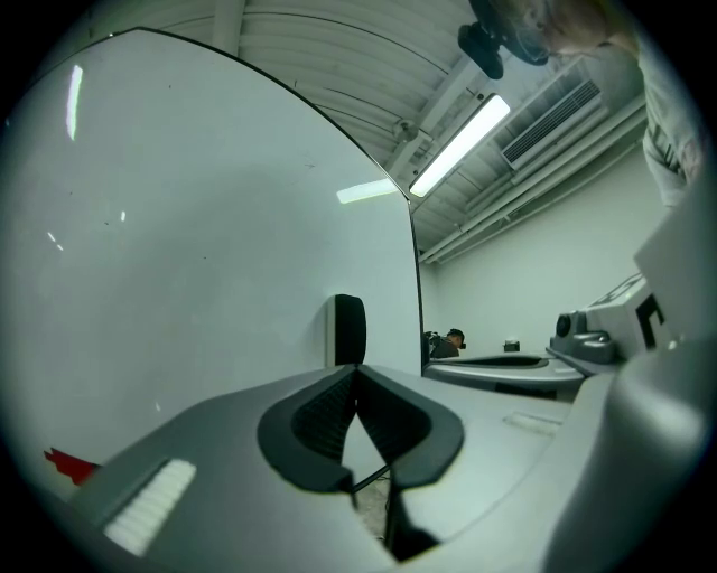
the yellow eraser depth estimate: No yellow eraser in view.
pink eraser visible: False.
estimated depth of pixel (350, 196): 0.337 meters.
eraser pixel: (350, 330)
